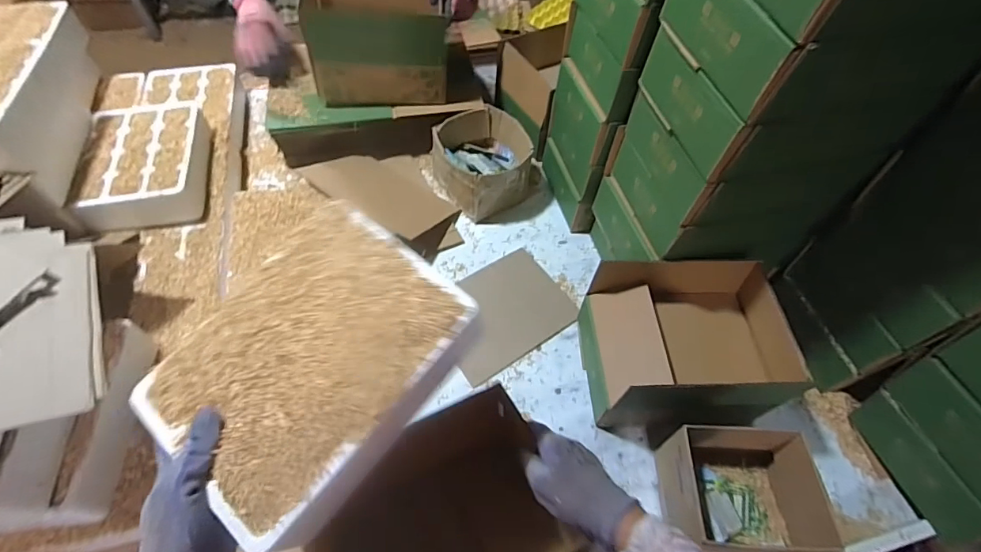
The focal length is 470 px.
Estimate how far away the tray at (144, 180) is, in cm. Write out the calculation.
Endpoints: (76, 168), (210, 168)
Physical size ~ 24.5 cm
Size in the image = 210 - 76 = 134 px
Distance from the camera = focal length * physical size / size in the image = 470 * 24.5 / 134 = 85.9 cm
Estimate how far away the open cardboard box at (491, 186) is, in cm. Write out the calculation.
Endpoints: (483, 106), (483, 220)
Physical size ~ 23.8 cm
Size in the image = 220 - 106 = 114 px
Distance from the camera = focal length * physical size / size in the image = 470 * 23.8 / 114 = 98.1 cm
